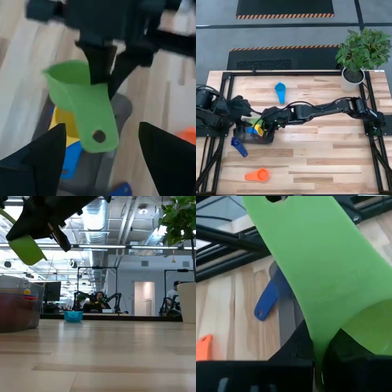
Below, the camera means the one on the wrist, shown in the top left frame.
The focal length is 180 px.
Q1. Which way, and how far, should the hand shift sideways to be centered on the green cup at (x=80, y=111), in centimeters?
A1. 1.5cm to the left

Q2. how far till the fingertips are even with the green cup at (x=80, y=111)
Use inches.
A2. 1.4in

